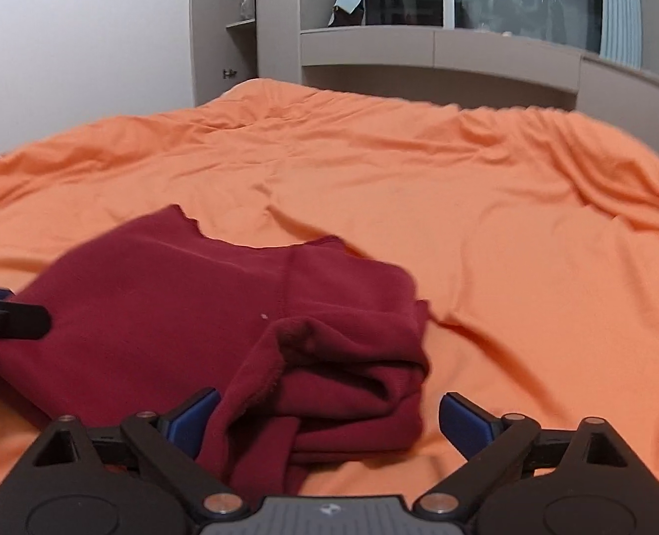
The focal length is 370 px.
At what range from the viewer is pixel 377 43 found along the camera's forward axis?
150.3cm

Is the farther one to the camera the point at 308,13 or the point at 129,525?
the point at 308,13

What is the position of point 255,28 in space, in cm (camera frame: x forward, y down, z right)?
(189.7, -149.9, -45.4)

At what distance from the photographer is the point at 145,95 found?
1543 mm

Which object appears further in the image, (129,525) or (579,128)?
(579,128)

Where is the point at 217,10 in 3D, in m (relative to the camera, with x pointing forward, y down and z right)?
(1.694, -1.533, -0.643)

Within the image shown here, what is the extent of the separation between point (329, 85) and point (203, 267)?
6.200ft

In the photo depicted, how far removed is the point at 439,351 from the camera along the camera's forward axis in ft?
0.739

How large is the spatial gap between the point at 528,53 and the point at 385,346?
5.437 ft

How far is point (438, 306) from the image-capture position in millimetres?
282

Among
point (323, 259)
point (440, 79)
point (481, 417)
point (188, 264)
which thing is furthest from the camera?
point (440, 79)

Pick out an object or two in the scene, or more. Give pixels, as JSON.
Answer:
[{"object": "red shirt", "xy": [209, 311]}]

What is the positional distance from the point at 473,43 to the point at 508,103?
33.2 cm

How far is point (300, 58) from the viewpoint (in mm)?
1691

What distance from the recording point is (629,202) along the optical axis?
517 mm

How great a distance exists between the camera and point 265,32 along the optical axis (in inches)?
66.53

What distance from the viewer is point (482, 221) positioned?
44.1 centimetres

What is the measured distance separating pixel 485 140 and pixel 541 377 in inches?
25.34
